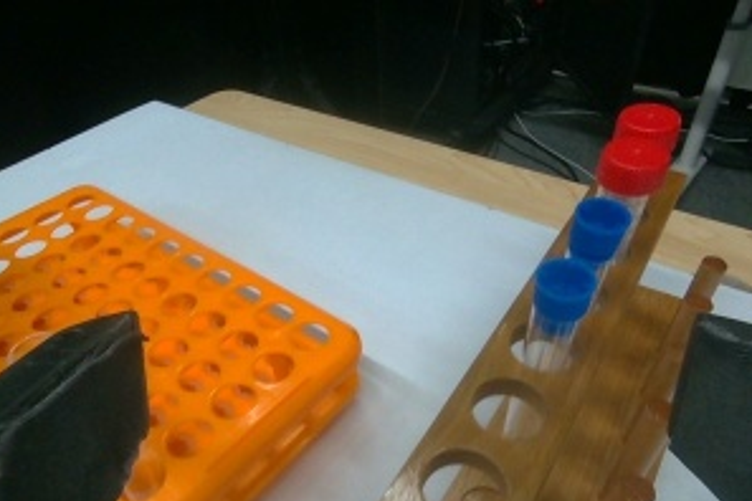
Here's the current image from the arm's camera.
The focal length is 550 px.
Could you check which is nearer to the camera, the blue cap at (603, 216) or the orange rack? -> Comparing the blue cap at (603, 216) with the orange rack, the nearer to the camera is the blue cap.
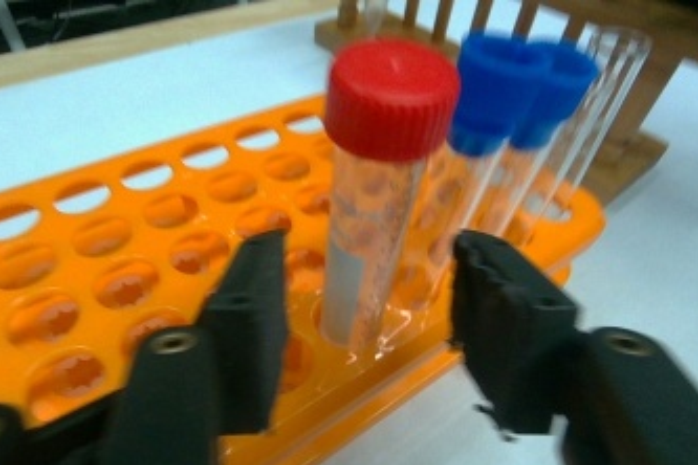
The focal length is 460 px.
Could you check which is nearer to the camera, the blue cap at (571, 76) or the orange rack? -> Comparing the blue cap at (571, 76) with the orange rack, the nearer to the camera is the blue cap.
